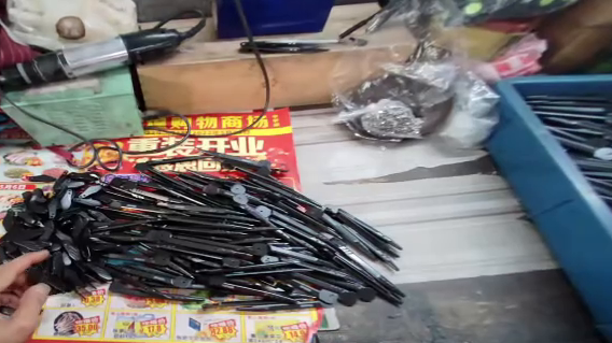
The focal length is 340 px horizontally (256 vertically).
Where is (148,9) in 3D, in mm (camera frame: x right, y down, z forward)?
(-217, -298, 485)

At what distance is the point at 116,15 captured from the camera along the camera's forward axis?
0.410 metres

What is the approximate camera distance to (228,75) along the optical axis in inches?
18.25

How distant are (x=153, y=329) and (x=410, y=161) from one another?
1.371ft

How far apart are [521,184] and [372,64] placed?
0.255m

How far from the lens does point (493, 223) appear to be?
475 millimetres

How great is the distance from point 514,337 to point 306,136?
361 mm

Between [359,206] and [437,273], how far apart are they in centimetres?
12.1

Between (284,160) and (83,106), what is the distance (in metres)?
0.268

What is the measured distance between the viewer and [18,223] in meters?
0.302

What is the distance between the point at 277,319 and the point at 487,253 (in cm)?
25.2

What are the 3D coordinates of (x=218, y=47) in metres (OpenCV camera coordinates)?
(-0.111, -0.204, 0.456)

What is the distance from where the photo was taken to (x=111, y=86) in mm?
379

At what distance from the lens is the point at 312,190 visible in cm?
45.5

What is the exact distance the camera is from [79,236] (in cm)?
31.4

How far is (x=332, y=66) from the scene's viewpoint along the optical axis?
496mm

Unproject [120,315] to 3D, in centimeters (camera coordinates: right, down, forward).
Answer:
(-17.5, 18.7, 27.4)

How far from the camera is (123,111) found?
0.405 meters
